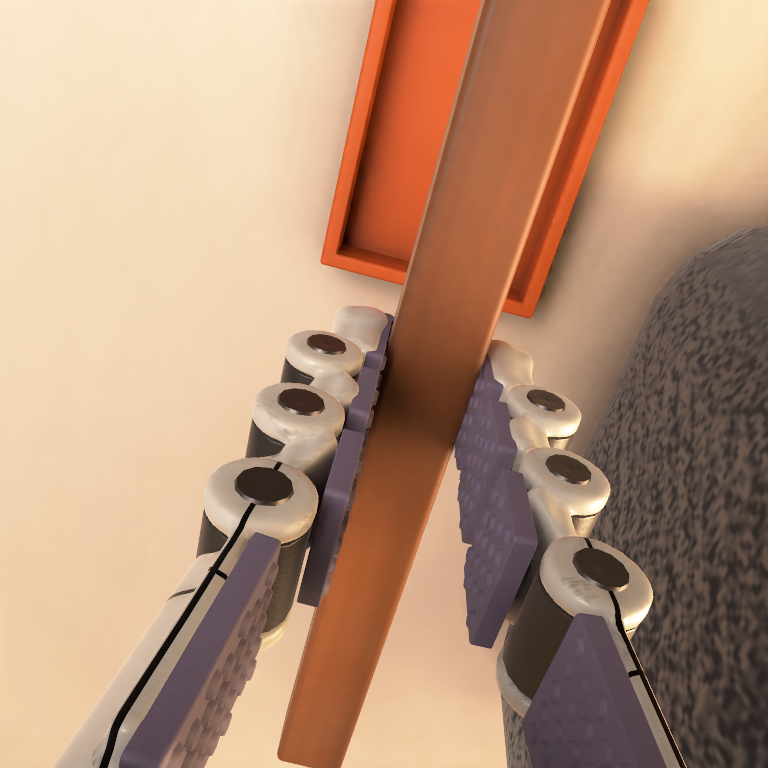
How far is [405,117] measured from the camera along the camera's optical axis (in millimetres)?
365

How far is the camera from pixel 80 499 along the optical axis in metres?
0.502

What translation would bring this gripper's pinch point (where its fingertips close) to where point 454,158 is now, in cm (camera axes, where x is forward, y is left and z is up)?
(-2.3, -0.5, 4.5)

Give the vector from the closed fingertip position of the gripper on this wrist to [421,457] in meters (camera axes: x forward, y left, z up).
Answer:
(0.008, 0.000, -0.012)

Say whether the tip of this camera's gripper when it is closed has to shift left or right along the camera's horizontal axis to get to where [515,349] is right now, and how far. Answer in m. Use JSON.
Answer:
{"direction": "right", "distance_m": 0.021}

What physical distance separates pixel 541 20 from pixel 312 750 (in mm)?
198

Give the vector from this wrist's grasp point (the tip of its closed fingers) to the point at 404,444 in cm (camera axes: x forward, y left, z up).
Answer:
(0.7, 0.4, -0.9)

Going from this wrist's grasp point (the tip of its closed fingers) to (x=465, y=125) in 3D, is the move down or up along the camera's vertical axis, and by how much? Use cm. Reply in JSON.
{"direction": "up", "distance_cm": 5.0}

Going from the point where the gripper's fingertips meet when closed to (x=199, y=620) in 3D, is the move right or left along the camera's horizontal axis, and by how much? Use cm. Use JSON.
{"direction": "left", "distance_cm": 2.7}

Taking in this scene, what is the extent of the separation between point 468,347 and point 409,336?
12mm

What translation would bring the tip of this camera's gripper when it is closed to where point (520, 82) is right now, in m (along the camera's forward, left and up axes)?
(-0.029, -0.015, 0.056)

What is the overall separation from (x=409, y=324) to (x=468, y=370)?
16 mm

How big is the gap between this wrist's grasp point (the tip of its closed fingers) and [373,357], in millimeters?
17

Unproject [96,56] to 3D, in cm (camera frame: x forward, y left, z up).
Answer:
(37.0, 15.1, 17.2)

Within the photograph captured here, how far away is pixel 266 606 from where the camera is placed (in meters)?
0.085

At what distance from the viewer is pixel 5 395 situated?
0.468 m

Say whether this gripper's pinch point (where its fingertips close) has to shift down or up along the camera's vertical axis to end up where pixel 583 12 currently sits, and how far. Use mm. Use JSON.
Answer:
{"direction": "up", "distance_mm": 65}

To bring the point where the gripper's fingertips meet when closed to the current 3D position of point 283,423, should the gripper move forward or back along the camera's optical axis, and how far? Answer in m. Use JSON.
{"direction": "back", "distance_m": 0.041}

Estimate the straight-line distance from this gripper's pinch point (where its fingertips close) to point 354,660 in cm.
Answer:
8.2

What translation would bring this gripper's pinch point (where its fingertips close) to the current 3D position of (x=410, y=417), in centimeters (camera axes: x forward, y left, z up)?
(0.3, 0.2, -0.3)
